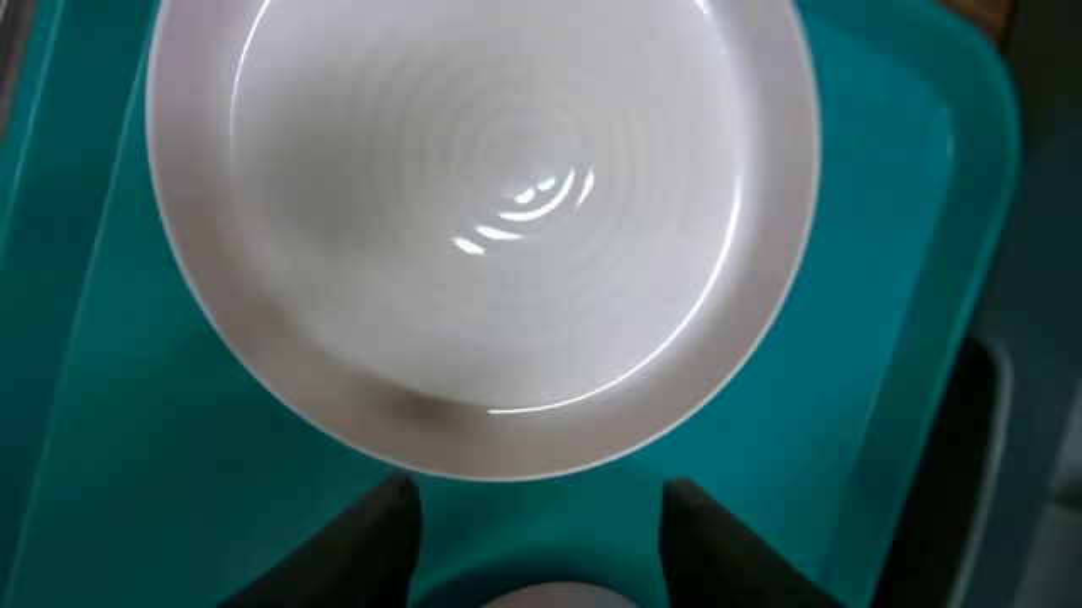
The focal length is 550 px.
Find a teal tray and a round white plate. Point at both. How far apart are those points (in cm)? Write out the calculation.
Teal tray: pixel (171, 480), depth ≈ 15.8 cm
Round white plate: pixel (486, 184), depth ≈ 16.9 cm
Difference in the image plane ≈ 12.6 cm
Depth difference = 16.9 − 15.8 = 1.1 cm
Distance = √(difference in the image plane² + depth difference²) = √(12.6² + 1.1²) = 12.6 cm
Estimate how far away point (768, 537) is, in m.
0.217
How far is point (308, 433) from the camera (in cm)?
16.6
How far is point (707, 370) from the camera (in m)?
0.188
